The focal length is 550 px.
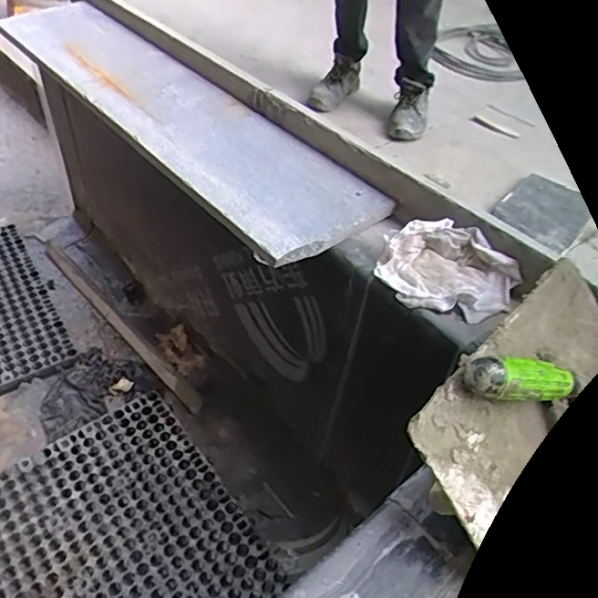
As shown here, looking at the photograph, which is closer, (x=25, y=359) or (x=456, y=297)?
(x=456, y=297)

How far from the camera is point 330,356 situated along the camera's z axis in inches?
33.09

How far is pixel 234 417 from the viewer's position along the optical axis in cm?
108.2

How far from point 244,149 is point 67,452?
60.5cm

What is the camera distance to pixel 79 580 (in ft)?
2.694

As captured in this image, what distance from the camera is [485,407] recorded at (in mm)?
431

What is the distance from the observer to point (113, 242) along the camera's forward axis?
1326 millimetres

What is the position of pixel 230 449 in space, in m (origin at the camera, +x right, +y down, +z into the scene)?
(-0.128, 0.281, 1.027)

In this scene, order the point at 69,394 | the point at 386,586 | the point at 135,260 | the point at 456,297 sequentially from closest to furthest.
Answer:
the point at 386,586, the point at 456,297, the point at 69,394, the point at 135,260

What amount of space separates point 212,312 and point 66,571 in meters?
0.490

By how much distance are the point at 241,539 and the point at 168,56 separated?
2.769ft

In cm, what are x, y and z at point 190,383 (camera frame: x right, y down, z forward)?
(-22.4, 17.4, 113.4)

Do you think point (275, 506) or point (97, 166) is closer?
point (275, 506)

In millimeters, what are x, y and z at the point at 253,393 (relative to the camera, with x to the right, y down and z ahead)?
(-88, 184, 1073)

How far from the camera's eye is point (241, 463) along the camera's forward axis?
39.58 inches

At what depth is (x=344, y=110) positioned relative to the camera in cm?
190.7

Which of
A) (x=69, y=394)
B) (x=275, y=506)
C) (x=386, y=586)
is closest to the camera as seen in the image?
(x=386, y=586)

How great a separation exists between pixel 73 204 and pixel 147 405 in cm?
68.4

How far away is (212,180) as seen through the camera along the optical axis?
74.1cm

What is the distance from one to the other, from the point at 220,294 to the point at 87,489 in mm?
397

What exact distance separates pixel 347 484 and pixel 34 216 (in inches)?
42.28

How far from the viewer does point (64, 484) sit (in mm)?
925

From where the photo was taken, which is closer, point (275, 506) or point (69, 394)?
point (275, 506)
